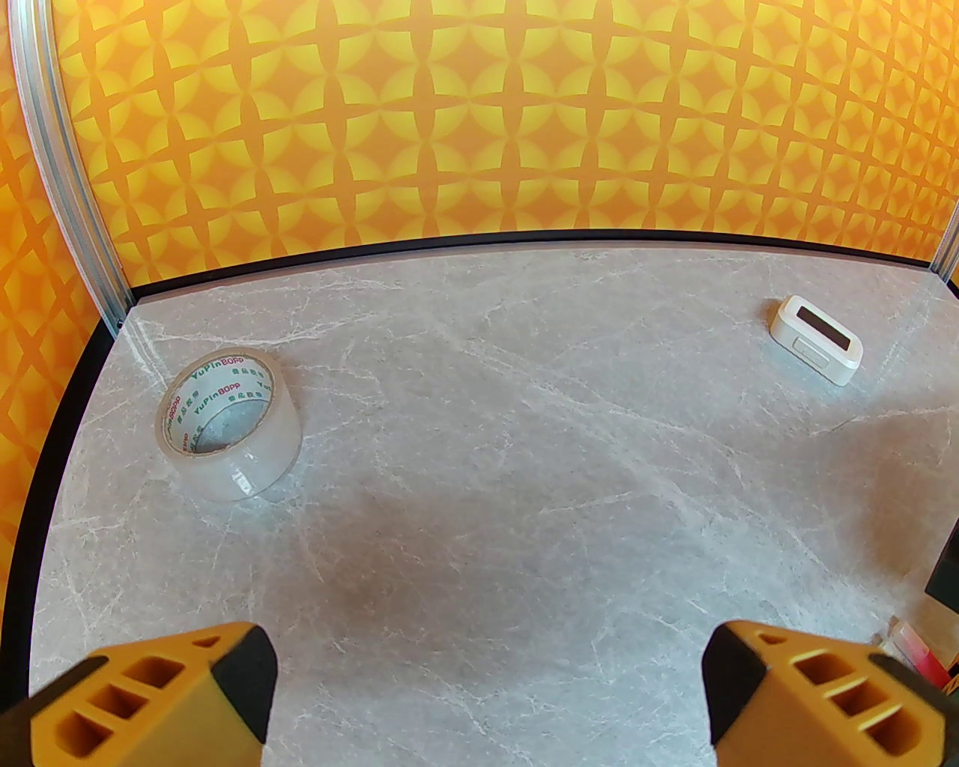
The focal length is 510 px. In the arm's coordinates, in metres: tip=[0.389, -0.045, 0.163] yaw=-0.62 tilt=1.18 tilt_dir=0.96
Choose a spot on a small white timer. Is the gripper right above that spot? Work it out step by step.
Small white timer: at (804, 329)
Going straight down, the gripper lands at: (462, 709)
Error right in the picture: about 0.287 m
Error up in the picture: about 0.242 m
Picture right, in the arm's axes = (cos(yaw), sin(yaw)) = (cos(-0.62), sin(-0.62)) = (0.814, -0.581)
Picture up, in the arm's axes = (-sin(yaw), cos(yaw)) = (0.581, 0.814)
Move = error right * picture right + error up * picture up = 0.287 * (0.814, -0.581) + 0.242 * (0.581, 0.814) = (0.374, 0.030) m
New position = tip + move = (0.389, -0.045) + (0.374, 0.030) = (0.763, -0.015) m
Length of the move = sqrt(0.374^2 + 0.030^2) = 0.375 m
Lined up (within 0.02 m)? 0.375 >= 0.02, so no
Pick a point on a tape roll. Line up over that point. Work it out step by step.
Tape roll: at (228, 422)
Going straight down, the gripper lands at: (462, 709)
Error right in the picture: about -0.162 m
Error up in the picture: about 0.180 m
Picture right, in the arm's axes = (cos(yaw), sin(yaw)) = (cos(-0.62), sin(-0.62)) = (0.814, -0.581)
Picture up, in the arm's axes = (-sin(yaw), cos(yaw)) = (0.581, 0.814)
Move = error right * picture right + error up * picture up = -0.162 * (0.814, -0.581) + 0.180 * (0.581, 0.814) = (-0.027, 0.241) m
New position = tip + move = (0.389, -0.045) + (-0.027, 0.241) = (0.362, 0.196) m
Length of the move = sqrt((-0.027)^2 + 0.241^2) = 0.243 m
Lined up before moving (within 0.02 m)? 0.243 >= 0.02, so no
